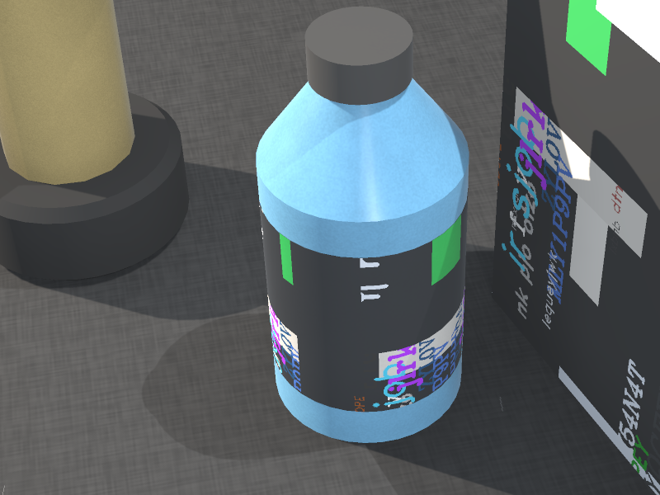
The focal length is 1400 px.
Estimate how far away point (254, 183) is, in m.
0.56
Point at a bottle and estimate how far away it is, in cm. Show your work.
Location: (365, 236)
Edges: (261, 224), (466, 224)
Size in pixels = 466 - 261 = 205 px
True size ≈ 6.1 cm
Distance = focal length * true size / size in pixels = 1400 * 6.1 / 205 = 41.7 cm
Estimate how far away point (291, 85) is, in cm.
60.8
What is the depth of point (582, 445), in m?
0.45
